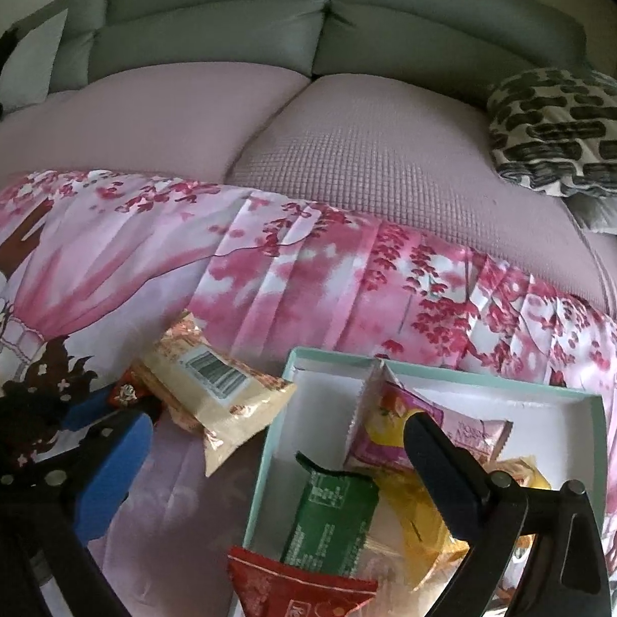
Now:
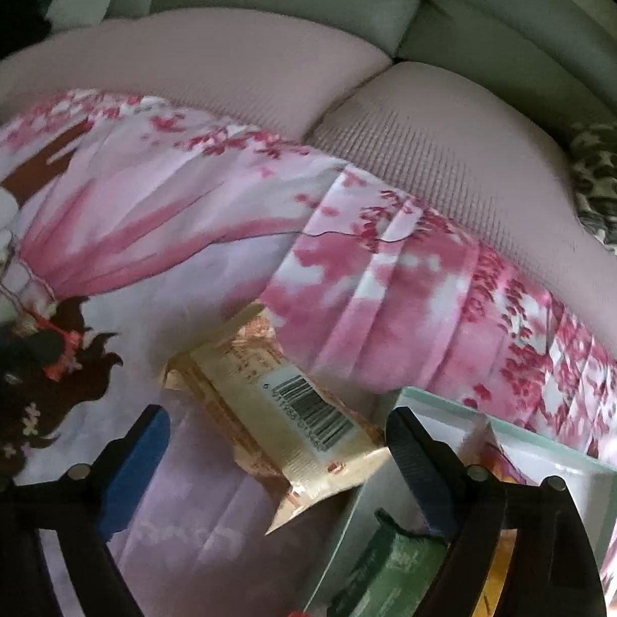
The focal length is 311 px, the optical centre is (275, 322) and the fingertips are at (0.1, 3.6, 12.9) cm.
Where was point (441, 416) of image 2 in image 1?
[344, 370]
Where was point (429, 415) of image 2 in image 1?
[331, 372]
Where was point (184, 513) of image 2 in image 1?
[150, 480]
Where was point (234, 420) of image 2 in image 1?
[166, 391]
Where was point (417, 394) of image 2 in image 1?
[311, 353]
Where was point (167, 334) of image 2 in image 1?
[126, 349]
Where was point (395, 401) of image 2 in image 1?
[287, 361]
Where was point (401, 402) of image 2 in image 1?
[294, 362]
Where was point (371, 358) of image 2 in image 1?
[277, 337]
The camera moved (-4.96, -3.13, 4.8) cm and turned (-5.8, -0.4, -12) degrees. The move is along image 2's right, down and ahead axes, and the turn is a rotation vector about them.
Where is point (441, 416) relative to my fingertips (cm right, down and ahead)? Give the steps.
Same point in image 1: (344, 370)
Lens distortion: too large to triangulate
Depth by eye: about 14.1 cm
Right of the camera: about 8.7 cm
Down from the camera: about 4.9 cm
From the fingertips = (right, down, depth) - fingertips = (8.7, 4.9, 14.1) - (0.1, 3.6, 12.9) = (8.6, 1.3, 1.2) cm
If I closed now, would that point be between the fingertips? no
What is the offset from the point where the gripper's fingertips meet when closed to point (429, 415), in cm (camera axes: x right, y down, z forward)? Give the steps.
Same point in image 1: (331, 372)
Lens distortion: too large to triangulate
Depth by eye: about 14.3 cm
Right of the camera: about 8.0 cm
Down from the camera: about 4.8 cm
From the fingertips = (right, down, depth) - fingertips = (8.0, 4.8, 14.3) - (0.1, 3.6, 12.9) = (7.9, 1.2, 1.4) cm
If I closed now, would that point be between the fingertips? no
